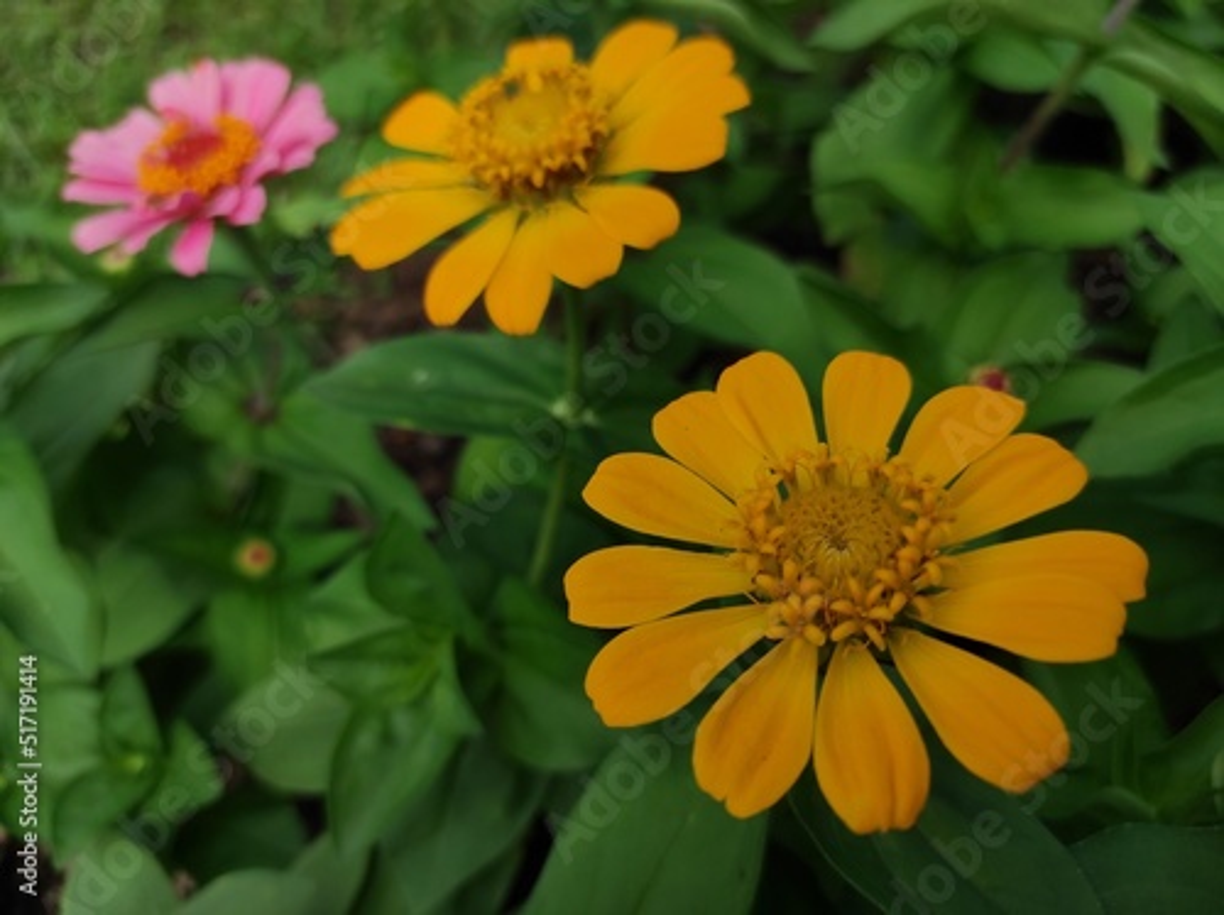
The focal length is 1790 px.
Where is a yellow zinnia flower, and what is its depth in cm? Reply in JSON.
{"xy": [845, 583], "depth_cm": 20.0}
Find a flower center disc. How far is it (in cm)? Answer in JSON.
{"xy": [843, 546], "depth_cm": 20.3}
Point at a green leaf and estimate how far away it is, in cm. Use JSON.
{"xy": [449, 382], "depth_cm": 26.0}
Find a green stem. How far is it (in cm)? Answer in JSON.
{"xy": [566, 419], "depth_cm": 25.4}
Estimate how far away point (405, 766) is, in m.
0.245
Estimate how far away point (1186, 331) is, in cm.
25.7
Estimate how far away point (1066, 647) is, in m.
0.187
